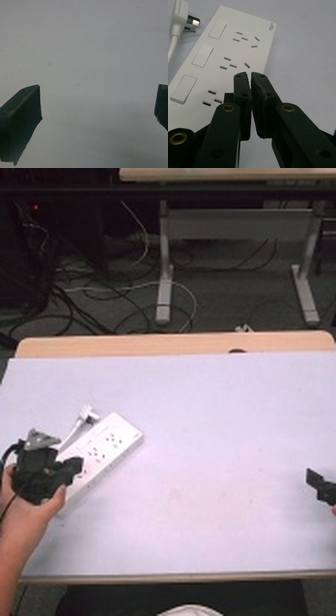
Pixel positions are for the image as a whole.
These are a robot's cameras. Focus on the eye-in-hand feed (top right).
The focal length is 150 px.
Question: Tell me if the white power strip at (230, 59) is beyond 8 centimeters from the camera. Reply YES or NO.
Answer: YES.

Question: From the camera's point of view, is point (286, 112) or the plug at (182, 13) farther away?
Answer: The plug at (182, 13).

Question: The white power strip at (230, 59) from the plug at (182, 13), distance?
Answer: About 8.5 centimeters.

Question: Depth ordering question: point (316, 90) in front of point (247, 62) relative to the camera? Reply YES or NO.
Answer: NO.

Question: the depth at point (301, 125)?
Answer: About 6.4 centimeters.

